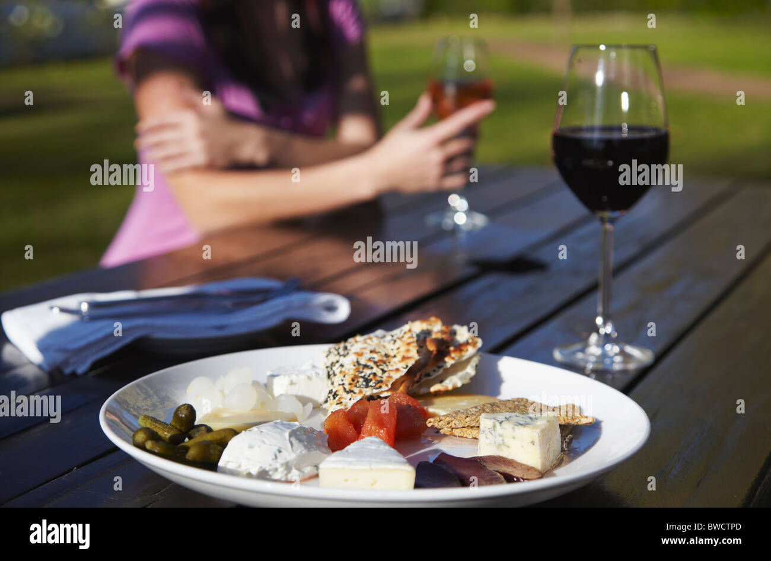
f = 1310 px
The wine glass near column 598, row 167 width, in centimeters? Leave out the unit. 6.7
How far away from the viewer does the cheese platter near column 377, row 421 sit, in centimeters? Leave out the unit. 66.2
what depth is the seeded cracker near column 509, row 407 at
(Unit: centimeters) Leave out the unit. 69.0
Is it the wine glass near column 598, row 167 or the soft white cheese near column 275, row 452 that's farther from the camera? wine glass
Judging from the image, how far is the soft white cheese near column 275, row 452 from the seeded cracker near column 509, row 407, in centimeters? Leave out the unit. 13.8
